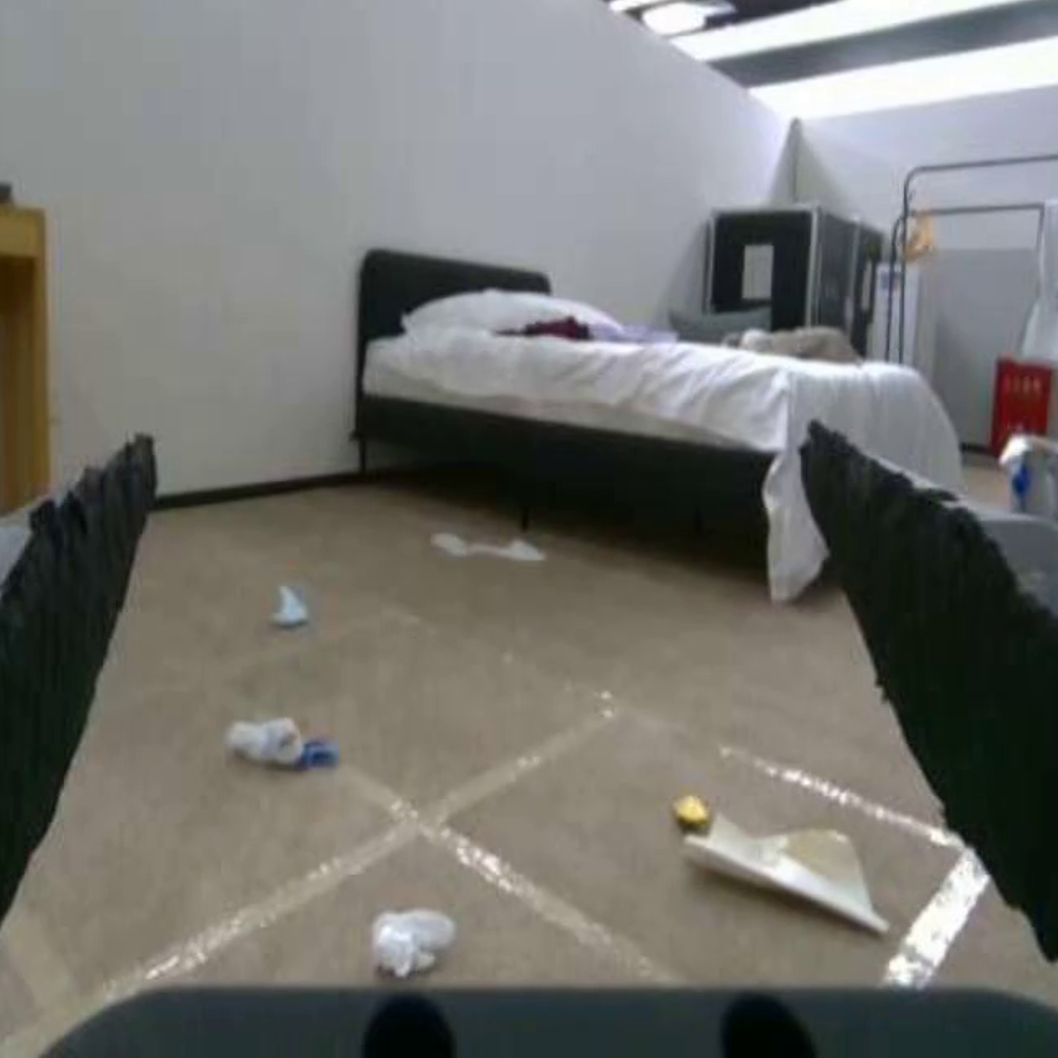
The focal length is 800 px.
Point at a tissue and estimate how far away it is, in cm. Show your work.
Position in the image: (411, 939)
Edge pixels: (370, 947), (455, 938)
Apparent size = sqrt((455 - 370)^2 + (947 - 938)^2) = 85 px
Physical size: about 10.6 cm
Distance from the camera = focal length * physical size / apparent size = 800 * 10.6 / 85 = 99.8 cm
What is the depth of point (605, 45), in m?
4.871
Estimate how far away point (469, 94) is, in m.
4.088
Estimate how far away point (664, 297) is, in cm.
558.9
